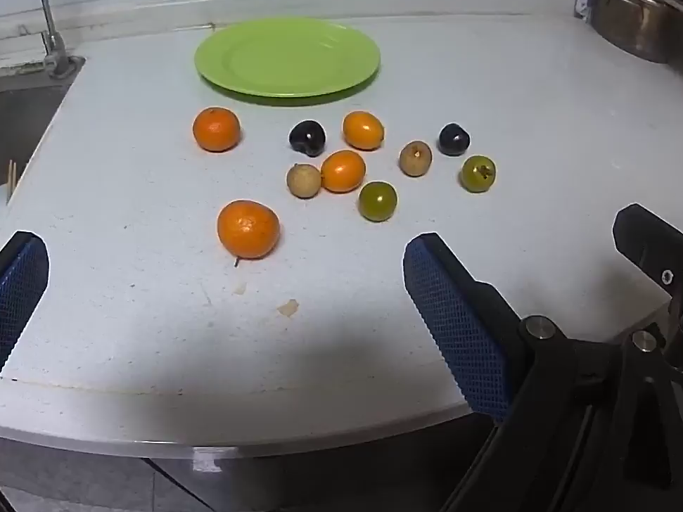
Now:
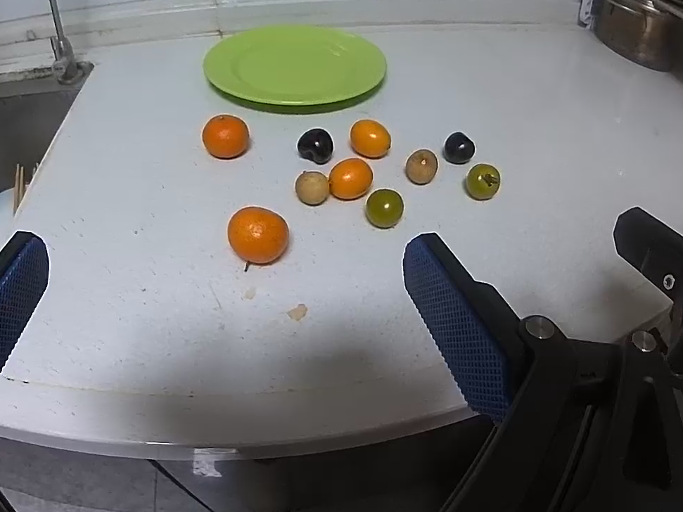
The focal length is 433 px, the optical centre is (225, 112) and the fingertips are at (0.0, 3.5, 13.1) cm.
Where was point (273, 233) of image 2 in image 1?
[263, 227]
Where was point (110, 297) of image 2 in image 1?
[98, 295]
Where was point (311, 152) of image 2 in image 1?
[303, 144]
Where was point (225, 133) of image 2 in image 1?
[215, 126]
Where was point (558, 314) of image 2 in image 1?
[557, 311]
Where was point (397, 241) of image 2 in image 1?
[391, 236]
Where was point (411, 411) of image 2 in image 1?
[407, 409]
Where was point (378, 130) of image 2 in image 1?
[371, 122]
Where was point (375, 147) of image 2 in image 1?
[369, 139]
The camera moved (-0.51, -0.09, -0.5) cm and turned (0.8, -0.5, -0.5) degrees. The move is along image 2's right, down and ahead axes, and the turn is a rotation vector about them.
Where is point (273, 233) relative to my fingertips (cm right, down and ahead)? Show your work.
Same point in image 1: (263, 227)
Lens distortion: small
Corrected for the turn = (263, 227) rotated by (-0.8, 0.5, 0.5) degrees = (266, 234)
Parallax in x = 266 − 273 = -7 px, too small to triangulate
Depth ≈ 26.5 cm
Right of the camera ≈ 3.0 cm
Down from the camera ≈ 7.6 cm
From the fingertips = (right, down, depth) − fingertips = (3.0, 7.6, 26.5) − (0.0, 3.5, 13.1) = (3.0, 4.1, 13.4) cm
Is that point where the fingertips would close? no
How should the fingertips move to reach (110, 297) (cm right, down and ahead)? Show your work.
Same point in image 1: (98, 295)
Lens distortion: too large to triangulate
Depth ≈ 26.0 cm
Right of the camera ≈ -7.6 cm
Down from the camera ≈ 12.2 cm
From the fingertips = (right, down, depth) − fingertips = (-7.6, 12.2, 26.0) − (0.0, 3.5, 13.1) = (-7.6, 8.7, 12.9) cm
Is that point where the fingertips would close? no
